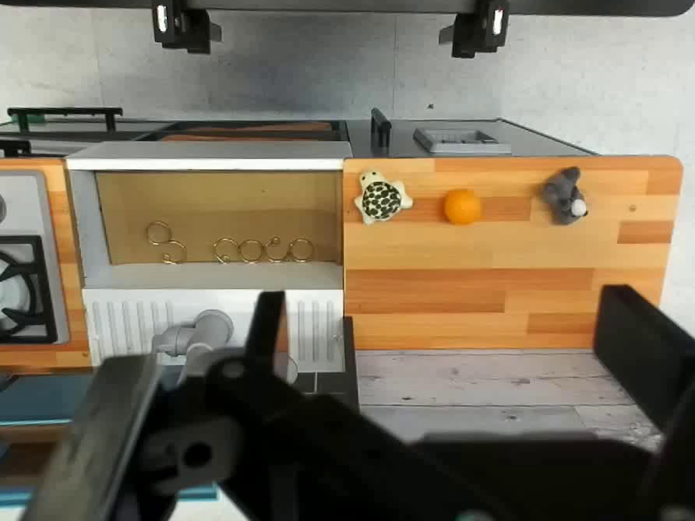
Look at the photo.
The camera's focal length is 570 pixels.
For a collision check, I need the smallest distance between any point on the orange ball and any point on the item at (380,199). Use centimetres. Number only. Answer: 3.7
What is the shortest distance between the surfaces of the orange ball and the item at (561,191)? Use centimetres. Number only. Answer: 7.5
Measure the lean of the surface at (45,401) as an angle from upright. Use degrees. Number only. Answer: 4
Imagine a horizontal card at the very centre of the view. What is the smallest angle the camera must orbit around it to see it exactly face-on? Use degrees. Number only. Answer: 20
